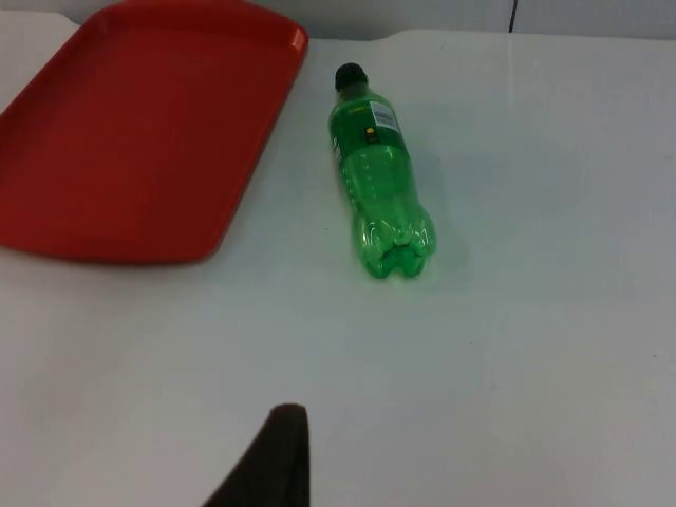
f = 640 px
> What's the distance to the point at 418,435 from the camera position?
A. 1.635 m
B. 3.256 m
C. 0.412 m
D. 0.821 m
C
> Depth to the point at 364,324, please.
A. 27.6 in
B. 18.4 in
B
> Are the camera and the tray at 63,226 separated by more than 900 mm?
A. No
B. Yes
A
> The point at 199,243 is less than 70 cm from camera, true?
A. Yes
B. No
A
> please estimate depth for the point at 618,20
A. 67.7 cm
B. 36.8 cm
A
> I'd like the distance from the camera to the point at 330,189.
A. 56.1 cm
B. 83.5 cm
A
